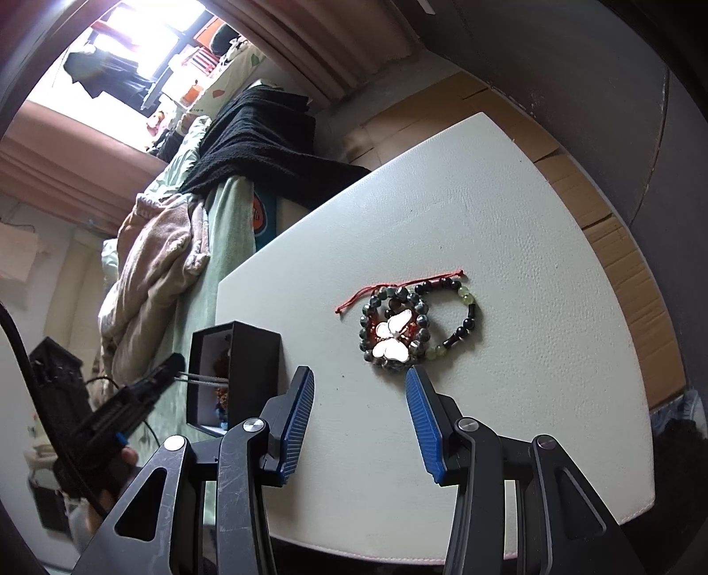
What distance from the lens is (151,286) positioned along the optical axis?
47.2 cm

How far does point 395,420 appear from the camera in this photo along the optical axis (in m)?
0.181

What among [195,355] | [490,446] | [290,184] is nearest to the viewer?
[490,446]

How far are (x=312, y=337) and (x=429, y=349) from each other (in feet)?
0.378

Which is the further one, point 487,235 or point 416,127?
point 416,127

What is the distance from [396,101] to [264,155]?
29.47 inches

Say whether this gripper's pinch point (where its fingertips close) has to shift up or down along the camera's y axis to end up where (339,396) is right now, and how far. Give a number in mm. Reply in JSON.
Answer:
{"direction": "down", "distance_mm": 39}

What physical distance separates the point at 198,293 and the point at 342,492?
1.419ft

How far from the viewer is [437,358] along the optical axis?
17.7 cm

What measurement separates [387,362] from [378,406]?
0.118 feet

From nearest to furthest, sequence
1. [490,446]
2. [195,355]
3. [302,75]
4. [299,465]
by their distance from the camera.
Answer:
[490,446], [299,465], [195,355], [302,75]

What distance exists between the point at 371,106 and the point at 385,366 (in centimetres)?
132.6

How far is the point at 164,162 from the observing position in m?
1.282

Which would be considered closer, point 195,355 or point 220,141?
point 195,355

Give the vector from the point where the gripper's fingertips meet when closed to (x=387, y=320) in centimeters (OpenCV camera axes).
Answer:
(2.1, -2.5, 7.7)

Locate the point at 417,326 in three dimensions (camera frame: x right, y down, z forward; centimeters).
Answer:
(4.1, 1.5, 18.4)

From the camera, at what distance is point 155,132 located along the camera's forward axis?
5.062 ft

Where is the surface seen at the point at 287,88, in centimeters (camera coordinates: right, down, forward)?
(-37.4, -114.8, 107.9)

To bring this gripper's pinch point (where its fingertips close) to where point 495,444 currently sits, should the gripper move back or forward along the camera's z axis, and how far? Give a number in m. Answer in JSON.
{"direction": "back", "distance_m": 0.066}

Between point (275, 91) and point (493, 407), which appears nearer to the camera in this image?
point (493, 407)

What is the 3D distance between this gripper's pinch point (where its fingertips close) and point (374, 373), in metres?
0.077

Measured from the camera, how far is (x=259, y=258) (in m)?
0.341

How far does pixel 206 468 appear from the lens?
0.197 feet

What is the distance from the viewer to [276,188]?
673 mm

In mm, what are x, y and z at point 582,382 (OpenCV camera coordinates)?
(131, 46, 114)

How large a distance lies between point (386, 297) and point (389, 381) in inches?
2.49

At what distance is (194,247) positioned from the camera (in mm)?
481
